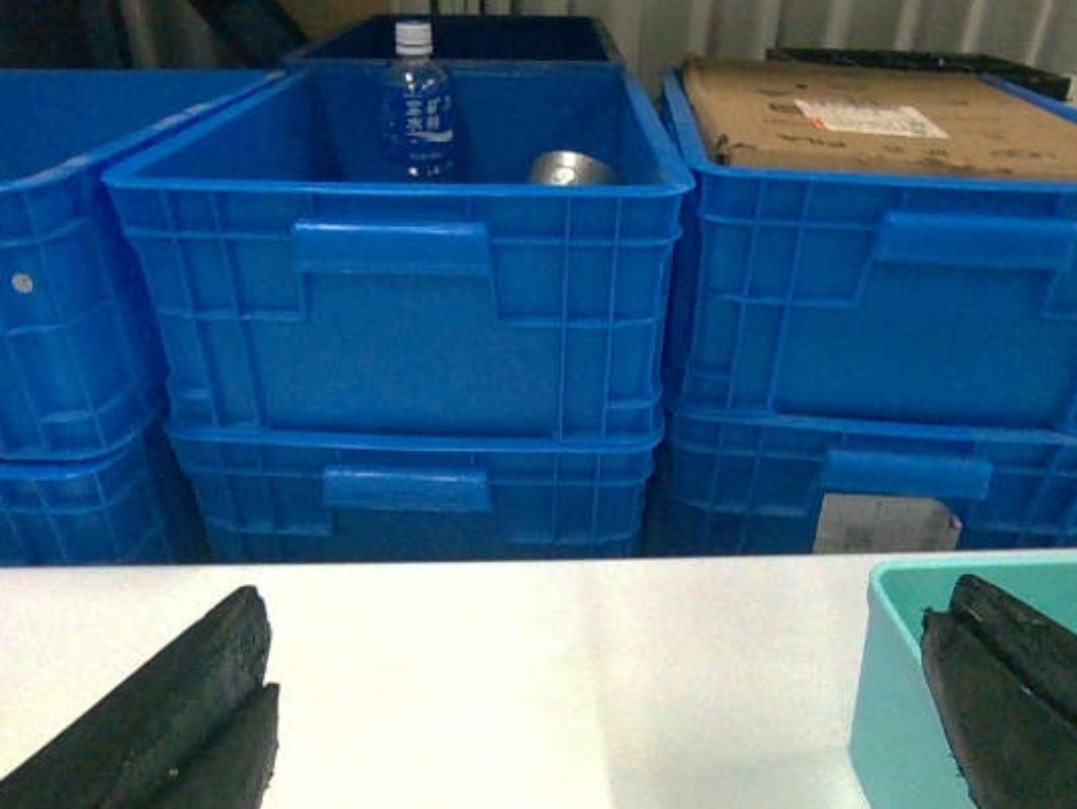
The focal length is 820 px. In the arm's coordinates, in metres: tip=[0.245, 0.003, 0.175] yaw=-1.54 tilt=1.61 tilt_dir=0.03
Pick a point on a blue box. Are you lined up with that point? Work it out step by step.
Blue box: pixel (332, 296)
Going straight down, the gripper lands: below the image
Gap right in the image: about -0.121 m
Gap up in the image: about 0.356 m
Image right, in the arm's axes = (cos(yaw), sin(yaw)) = (cos(-1.54), sin(-1.54)) = (0.031, -1.000)
Image up, in the arm's axes = (-sin(yaw), cos(yaw)) = (1.000, 0.031)
Move = gap right * image right + gap up * image up = -0.121 * (0.031, -1.000) + 0.356 * (1.000, 0.031) = (0.352, 0.132) m
Target = tip + move = (0.245, 0.003) + (0.352, 0.132) = (0.597, 0.135) m
Distance to move = sqrt(0.352^2 + 0.132^2) = 0.376 m
Lined up (within 0.02 m)? 0.376 >= 0.02, so no
